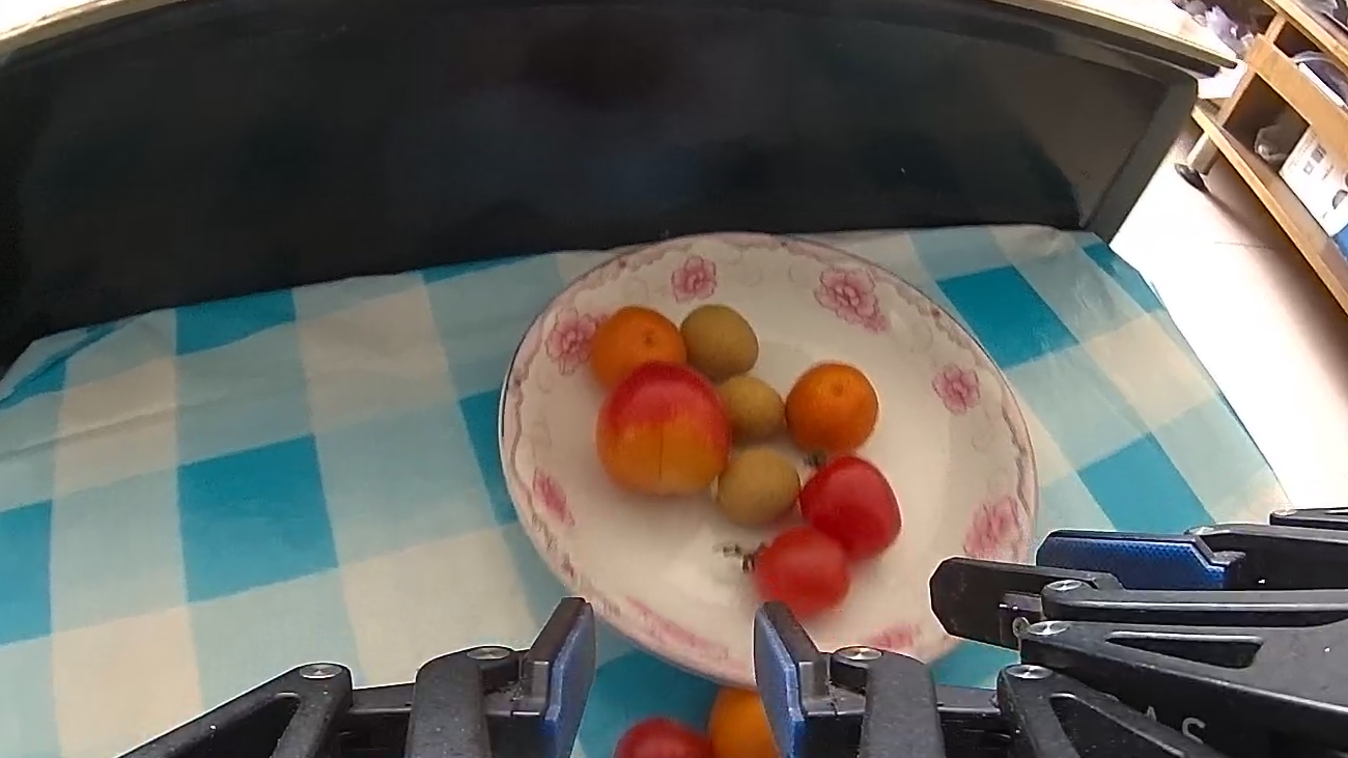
Should the camera pan right to bring the blue-and-white checked cloth seen at (189, 505) to the centre of the shot?
no

Pushing it toward the image centre, which direction does the blue-and-white checked cloth seen at (189, 505) go: right or left?
right

